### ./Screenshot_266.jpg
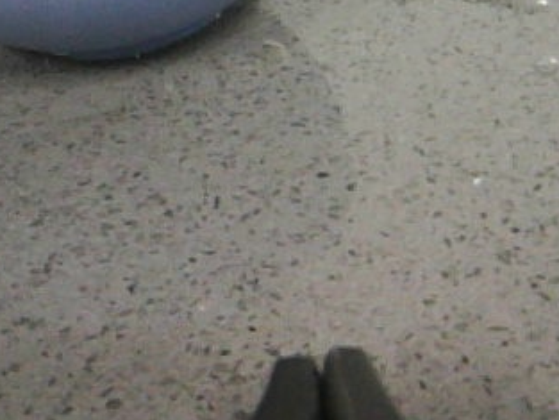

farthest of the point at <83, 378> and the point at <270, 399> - The point at <83, 378>
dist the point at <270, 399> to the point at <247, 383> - 66 millimetres
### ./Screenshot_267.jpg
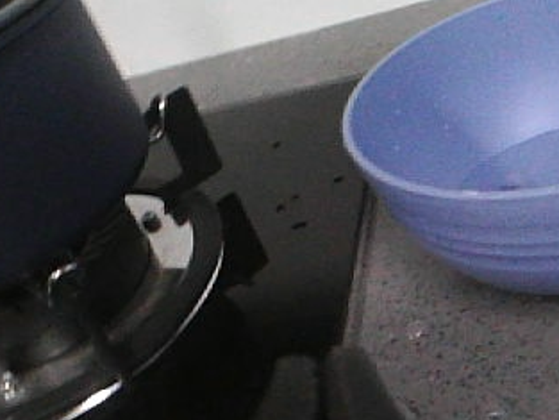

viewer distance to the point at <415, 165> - 351 millimetres
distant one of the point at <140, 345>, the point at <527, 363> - The point at <140, 345>
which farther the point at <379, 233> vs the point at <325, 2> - The point at <325, 2>
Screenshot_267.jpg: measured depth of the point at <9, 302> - 350 millimetres
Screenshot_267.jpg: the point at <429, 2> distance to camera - 567 millimetres
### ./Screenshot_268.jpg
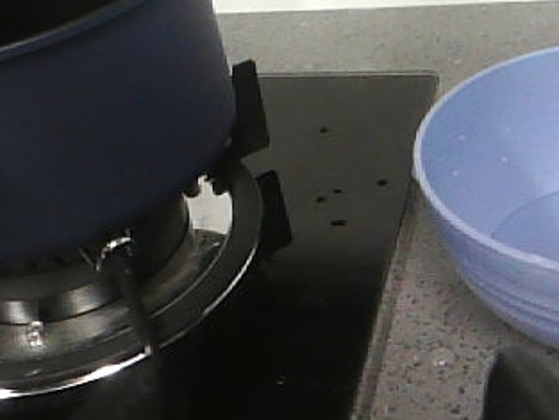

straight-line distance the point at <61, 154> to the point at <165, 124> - 40 millimetres
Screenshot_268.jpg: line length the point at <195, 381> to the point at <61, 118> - 115 millimetres
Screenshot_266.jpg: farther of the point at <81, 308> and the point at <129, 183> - The point at <129, 183>
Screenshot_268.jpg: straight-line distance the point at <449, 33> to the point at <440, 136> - 227 millimetres
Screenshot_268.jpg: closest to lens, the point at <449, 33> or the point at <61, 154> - The point at <61, 154>
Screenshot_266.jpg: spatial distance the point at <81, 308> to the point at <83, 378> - 19 millimetres
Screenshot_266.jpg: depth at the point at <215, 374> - 167 millimetres
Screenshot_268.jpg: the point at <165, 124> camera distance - 320 millimetres
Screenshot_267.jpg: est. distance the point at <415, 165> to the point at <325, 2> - 276 millimetres
